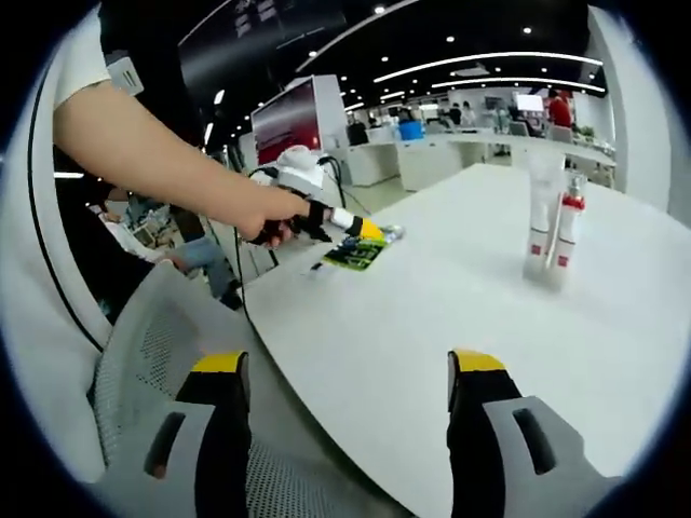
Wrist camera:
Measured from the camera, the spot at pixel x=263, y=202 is 239 mm away.
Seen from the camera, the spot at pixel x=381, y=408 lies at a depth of 181 mm.
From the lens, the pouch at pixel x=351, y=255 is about 446 mm away.
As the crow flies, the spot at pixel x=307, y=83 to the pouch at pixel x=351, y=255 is 485 mm.
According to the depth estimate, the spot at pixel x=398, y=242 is 452 mm from the camera.
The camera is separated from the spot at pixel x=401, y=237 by 463 mm.
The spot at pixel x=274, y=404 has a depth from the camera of 206 mm.
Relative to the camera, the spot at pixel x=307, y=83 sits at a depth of 489 mm.
